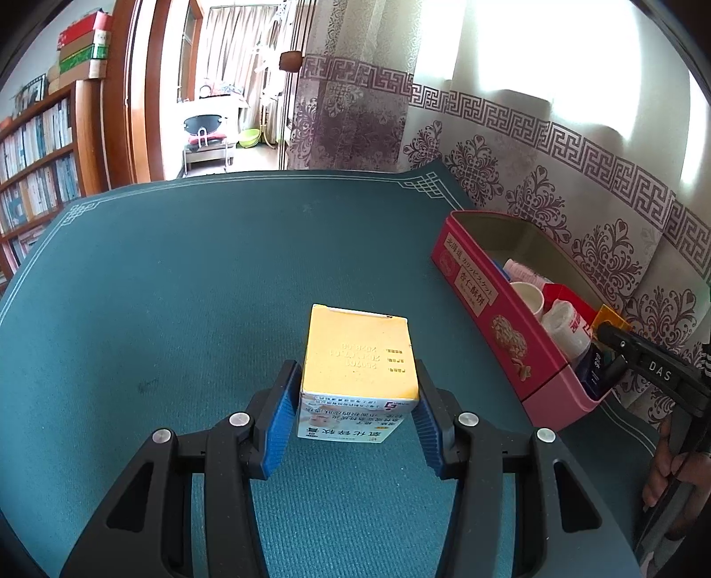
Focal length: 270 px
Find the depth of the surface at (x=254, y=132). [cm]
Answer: 340.1 cm
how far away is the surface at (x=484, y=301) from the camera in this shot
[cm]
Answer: 22.8 cm
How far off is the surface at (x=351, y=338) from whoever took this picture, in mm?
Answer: 108 mm
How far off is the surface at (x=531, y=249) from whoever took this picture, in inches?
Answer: 13.2 in
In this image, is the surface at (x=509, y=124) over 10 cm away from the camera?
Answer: Yes
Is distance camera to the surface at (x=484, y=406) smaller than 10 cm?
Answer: No
